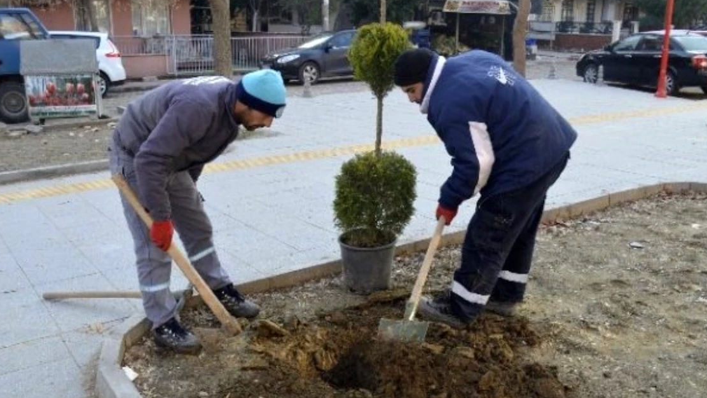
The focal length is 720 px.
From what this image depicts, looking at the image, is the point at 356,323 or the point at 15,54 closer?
the point at 356,323

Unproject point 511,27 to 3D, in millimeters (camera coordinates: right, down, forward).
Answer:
(5928, -6453, 27054)

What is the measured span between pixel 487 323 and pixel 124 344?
2.02 metres

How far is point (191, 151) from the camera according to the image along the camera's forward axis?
144 inches

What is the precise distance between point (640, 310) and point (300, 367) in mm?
2169

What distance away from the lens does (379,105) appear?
4.54m

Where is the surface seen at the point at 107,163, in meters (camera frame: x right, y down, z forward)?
(-2.86, -0.42, 8.35)

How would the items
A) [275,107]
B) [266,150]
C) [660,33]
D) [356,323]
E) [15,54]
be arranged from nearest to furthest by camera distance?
[275,107], [356,323], [266,150], [15,54], [660,33]

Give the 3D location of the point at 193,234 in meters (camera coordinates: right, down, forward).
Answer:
(-0.93, 0.21, 4.20)

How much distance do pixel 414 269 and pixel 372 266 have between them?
66 centimetres

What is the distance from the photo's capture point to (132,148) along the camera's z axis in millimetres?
3684

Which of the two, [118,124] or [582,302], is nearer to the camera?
[118,124]

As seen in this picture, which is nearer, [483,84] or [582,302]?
[483,84]

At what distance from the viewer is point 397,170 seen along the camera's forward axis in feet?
14.4

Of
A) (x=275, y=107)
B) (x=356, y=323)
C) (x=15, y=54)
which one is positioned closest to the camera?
(x=275, y=107)

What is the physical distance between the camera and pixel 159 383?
355cm

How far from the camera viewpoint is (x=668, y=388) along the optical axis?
3.52m

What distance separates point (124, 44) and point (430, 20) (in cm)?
1098

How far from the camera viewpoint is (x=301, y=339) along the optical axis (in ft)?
13.0

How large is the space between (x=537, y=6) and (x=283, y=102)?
33136mm

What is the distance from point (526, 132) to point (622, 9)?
4203cm

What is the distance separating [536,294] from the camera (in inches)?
185

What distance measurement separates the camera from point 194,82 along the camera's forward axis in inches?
142
